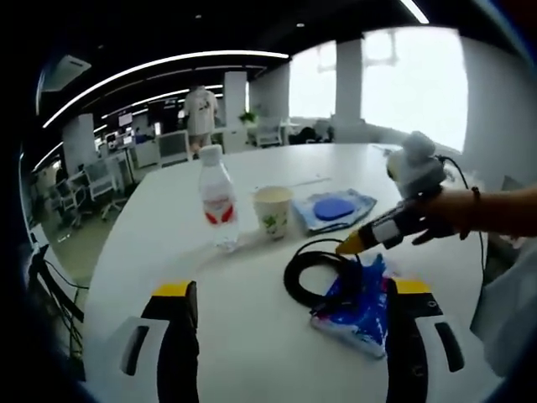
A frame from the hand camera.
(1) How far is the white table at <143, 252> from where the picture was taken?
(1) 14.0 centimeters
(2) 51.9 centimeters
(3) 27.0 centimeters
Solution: (3)
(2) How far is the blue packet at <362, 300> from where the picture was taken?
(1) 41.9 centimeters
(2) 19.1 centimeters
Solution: (2)
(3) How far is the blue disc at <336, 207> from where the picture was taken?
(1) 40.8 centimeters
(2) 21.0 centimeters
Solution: (1)
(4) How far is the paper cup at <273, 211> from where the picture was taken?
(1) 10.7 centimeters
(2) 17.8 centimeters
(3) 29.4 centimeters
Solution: (3)
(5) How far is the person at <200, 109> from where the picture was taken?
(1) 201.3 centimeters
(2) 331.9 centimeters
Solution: (1)
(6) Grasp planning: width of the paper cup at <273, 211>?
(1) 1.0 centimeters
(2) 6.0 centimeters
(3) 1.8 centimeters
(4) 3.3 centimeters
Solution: (2)
